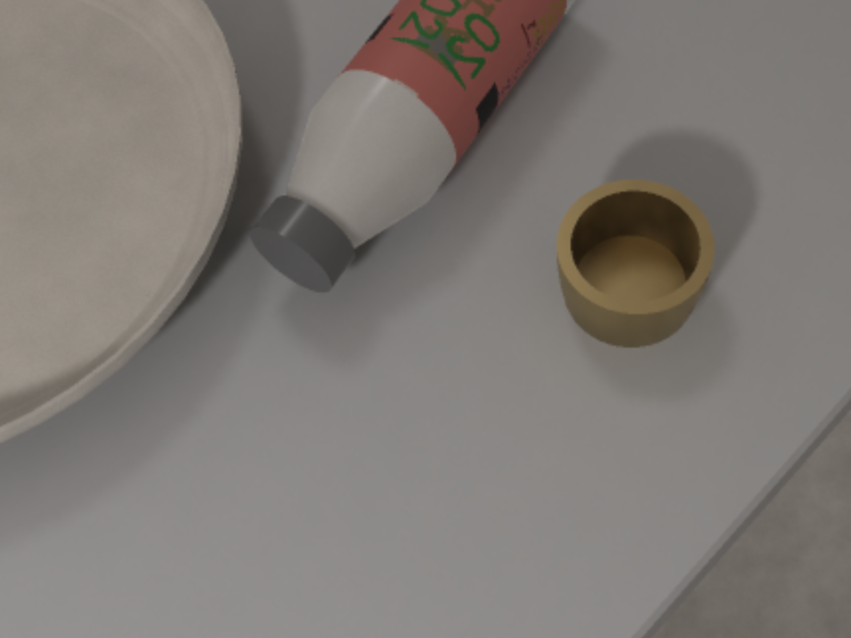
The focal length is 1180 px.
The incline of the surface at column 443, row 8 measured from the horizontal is 2 deg.
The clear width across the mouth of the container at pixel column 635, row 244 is 3.9 cm.
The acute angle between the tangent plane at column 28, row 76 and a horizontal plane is 0 deg.
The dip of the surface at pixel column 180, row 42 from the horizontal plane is 37 deg.
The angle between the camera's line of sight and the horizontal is 62 deg.
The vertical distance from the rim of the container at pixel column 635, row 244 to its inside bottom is 2.3 cm.
